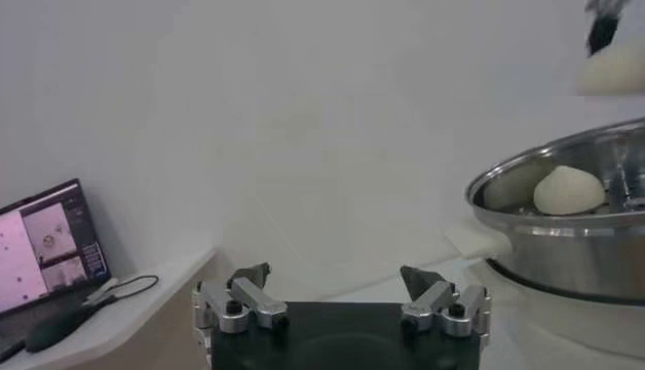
what depth is the steamer at [568, 249] at
269mm
I want to know how far point [418, 51] is from the steamer at [568, 249].
496mm
is point [106, 275] closer than 300mm to the camera
No
Please give distance of point [513, 119] from point [621, 340].
478mm
From the camera's point of view, is point [621, 340] or point [418, 51] farther away?
Point [418, 51]
Looking at this photo, would you say point [125, 356] is nearer to the camera than point [513, 119]?
No
If I'm looking through this camera, how far away is point [75, 131]?
760mm
Work out how far point [195, 216] is from the camera's viewpoint.
766mm
